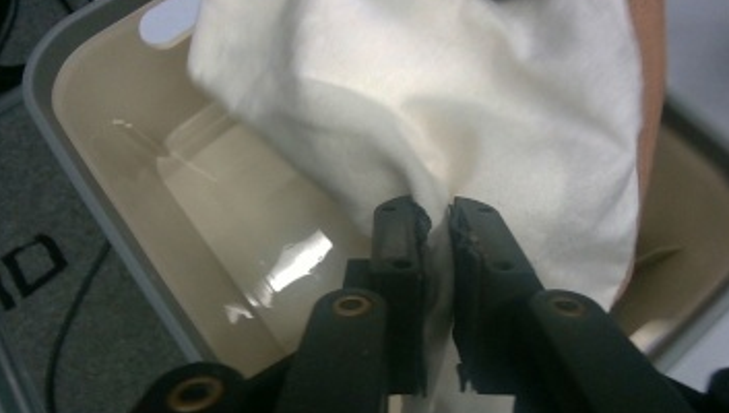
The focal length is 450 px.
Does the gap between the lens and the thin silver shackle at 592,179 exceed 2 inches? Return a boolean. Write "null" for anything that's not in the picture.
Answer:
null
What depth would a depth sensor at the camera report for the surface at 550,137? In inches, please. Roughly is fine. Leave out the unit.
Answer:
4
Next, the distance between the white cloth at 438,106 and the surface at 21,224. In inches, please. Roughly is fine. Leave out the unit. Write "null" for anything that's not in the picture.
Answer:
47
